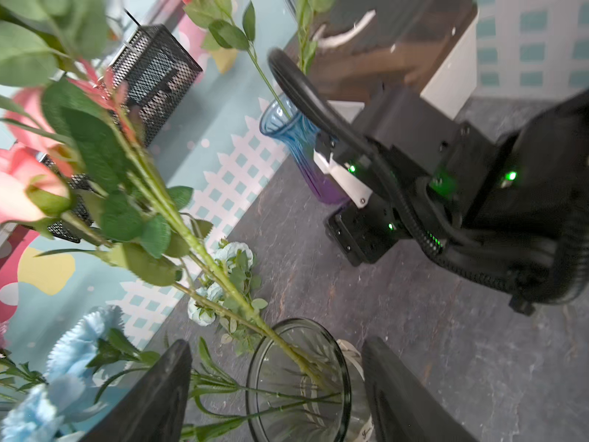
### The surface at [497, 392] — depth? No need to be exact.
Around 29 centimetres.

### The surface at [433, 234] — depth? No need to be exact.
Around 17 centimetres.

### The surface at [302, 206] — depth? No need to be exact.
Around 60 centimetres.

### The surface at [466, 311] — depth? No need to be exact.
Around 34 centimetres.

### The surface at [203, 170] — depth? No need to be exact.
Around 66 centimetres.

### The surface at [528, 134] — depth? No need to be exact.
Around 14 centimetres.

